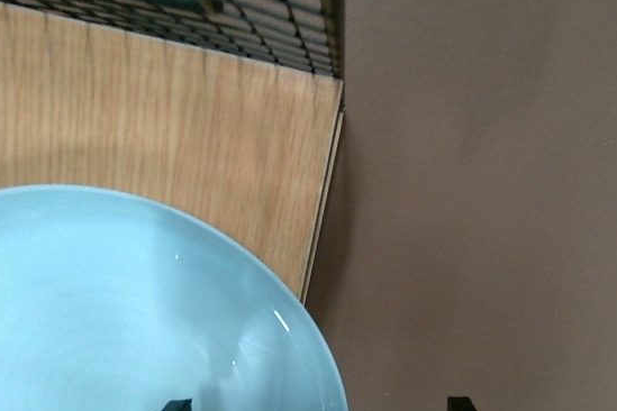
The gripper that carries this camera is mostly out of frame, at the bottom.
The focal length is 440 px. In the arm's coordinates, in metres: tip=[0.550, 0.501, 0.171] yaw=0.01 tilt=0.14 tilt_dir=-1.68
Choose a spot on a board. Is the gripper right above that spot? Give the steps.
Board: pixel (179, 122)
Where the gripper would land: (320, 401)
Offset right in the image ≈ -0.047 m
Offset up in the image ≈ 0.103 m
Image right, in the arm's axes = (cos(yaw), sin(yaw)) = (cos(0.01), sin(0.01)) = (1.000, 0.010)
Image up, in the arm's axes = (-sin(yaw), cos(yaw)) = (-0.010, 1.000)
Move = offset right * image right + offset up * image up = -0.047 * (1.000, 0.010) + 0.103 * (-0.010, 1.000) = (-0.048, 0.103) m
New position = tip + move = (0.550, 0.501) + (-0.048, 0.103) = (0.502, 0.604) m
Distance to move = sqrt((-0.048)^2 + 0.103^2) = 0.114 m
Lined up (within 0.02 m)? 0.114 >= 0.02, so no
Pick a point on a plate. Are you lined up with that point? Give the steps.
Plate: pixel (133, 347)
Where the gripper would land: (320, 401)
Offset right in the image ≈ -0.072 m
Offset up in the image ≈ 0.021 m
Image right, in the arm's axes = (cos(yaw), sin(yaw)) = (cos(0.01), sin(0.01)) = (1.000, 0.010)
Image up, in the arm's axes = (-sin(yaw), cos(yaw)) = (-0.010, 1.000)
Move = offset right * image right + offset up * image up = -0.072 * (1.000, 0.010) + 0.021 * (-0.010, 1.000) = (-0.072, 0.020) m
New position = tip + move = (0.550, 0.501) + (-0.072, 0.020) = (0.478, 0.521) m
Distance to move = sqrt((-0.072)^2 + 0.020^2) = 0.075 m
Lined up (within 0.02 m)? 0.075 >= 0.02, so no
